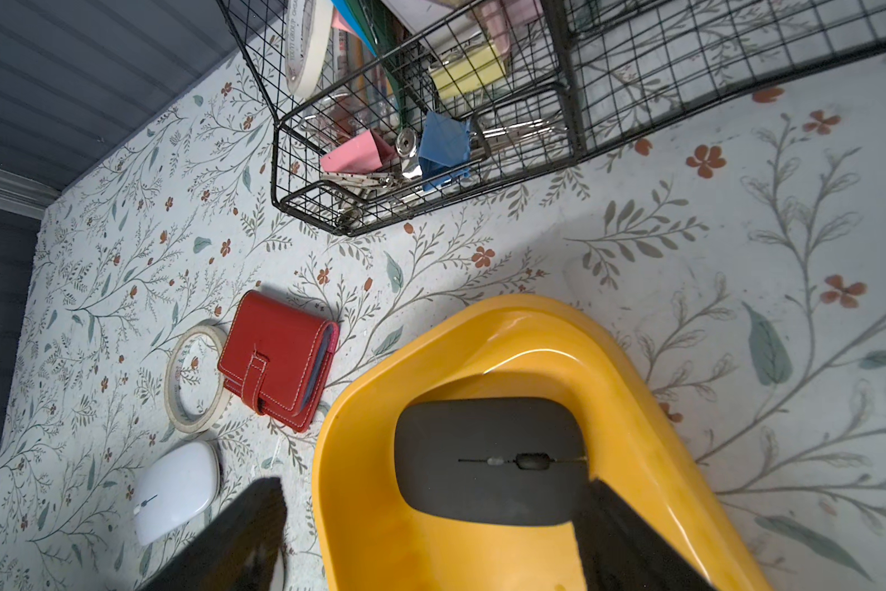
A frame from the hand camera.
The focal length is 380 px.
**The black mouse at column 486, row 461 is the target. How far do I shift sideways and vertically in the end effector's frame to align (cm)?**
2.7 right / 7.5 down

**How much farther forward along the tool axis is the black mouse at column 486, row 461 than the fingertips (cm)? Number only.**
7.3

